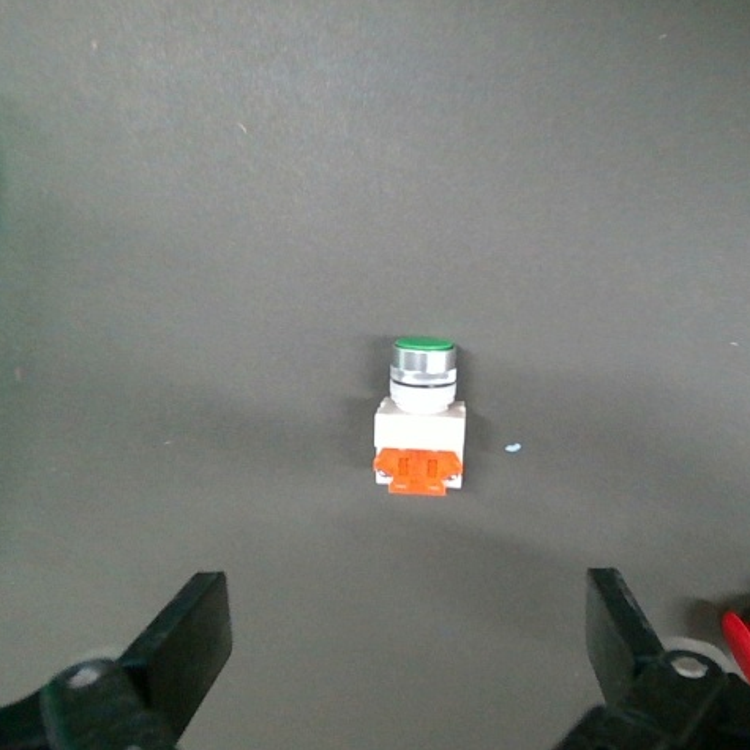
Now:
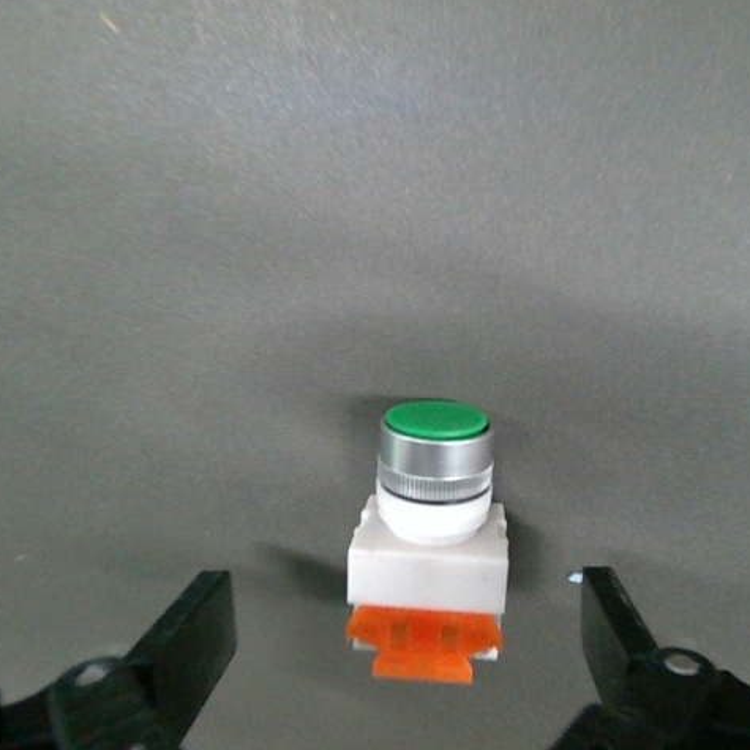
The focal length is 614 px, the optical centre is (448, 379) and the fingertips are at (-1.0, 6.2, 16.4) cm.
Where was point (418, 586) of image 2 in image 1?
[413, 435]
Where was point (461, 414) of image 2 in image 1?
[439, 340]
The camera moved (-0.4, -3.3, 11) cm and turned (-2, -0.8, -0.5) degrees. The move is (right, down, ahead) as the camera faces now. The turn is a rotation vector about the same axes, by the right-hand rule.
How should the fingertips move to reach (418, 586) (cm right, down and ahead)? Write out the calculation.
Match in image 1: (413, 435)
Lens distortion: small
Corrected for the turn = (413, 435) rotated by (2, 0.8, 0.5) degrees = (421, 413)
Shift in y = 413 - 586 = -173 px
Pixels from centre = 413 - 379 = 34 px
Depth = (focal length * move down - pixels from centre * move ahead) / shift = (614 * (-3.3) - 34 * 11) / (-173) = (-2026.2 - 374) / (-173) = -2400.2 / (-173) = 13.9 cm
Right of the camera = (x - centre x) * depth / focal length = (418 - 448) * 13.9 / 614 = -0.7 cm
Down from the camera = (y - centre y) * depth / focal length = (586 - 379) * 13.9 / 614 = 4.7 cm
From the fingertips = (right, down, depth) - fingertips = (-0.7, 4.7, 13.9) - (-1.0, 6.2, 16.4) = (0.3, -1.5, -2.5) cm
Between the fingers? maybe
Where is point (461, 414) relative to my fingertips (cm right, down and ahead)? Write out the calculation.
Match in image 1: (439, 340)
Lens distortion: small
Corrected for the turn = (439, 340) rotated by (2, 0.8, 0.5) degrees = (448, 318)
Shift in y = 318 - 414 = -96 px
Pixels from centre = 318 - 379 = -61 px
Depth = (focal length * move down - pixels from centre * move ahead) / shift = (614 * (-3.3) - (-61) * 11) / (-96) = (-2026.2 - (-671)) / (-96) = -1355.2 / (-96) = 14.1 cm
Right of the camera = (x - centre x) * depth / focal length = (461 - 448) * 14.1 / 614 = 0.3 cm
Down from the camera = (y - centre y) * depth / focal length = (414 - 379) * 14.1 / 614 = 0.8 cm
From the fingertips = (right, down, depth) - fingertips = (0.3, 0.8, 14.1) - (-1.0, 6.2, 16.4) = (1.3, -5.4, -2.3) cm
Between the fingers? no
